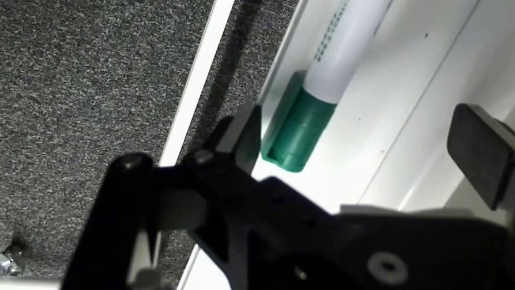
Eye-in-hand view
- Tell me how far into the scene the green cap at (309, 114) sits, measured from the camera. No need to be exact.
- roughly 15 centimeters
